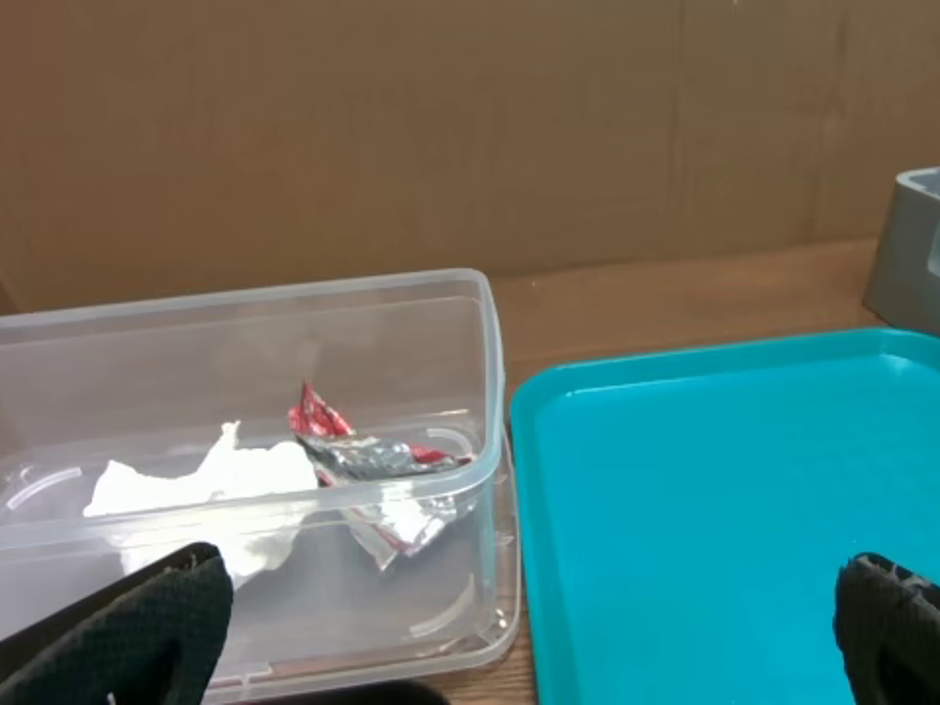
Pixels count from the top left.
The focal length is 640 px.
**Question:** Which way to the teal plastic tray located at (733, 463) from the tool tip, left or right?
(A) right
(B) left
**Answer:** A

**Question:** In this picture, how far from the camera is the teal plastic tray?
(A) 18.1 centimetres
(B) 36.0 centimetres
(C) 71.6 centimetres
(D) 9.1 centimetres
**Answer:** B

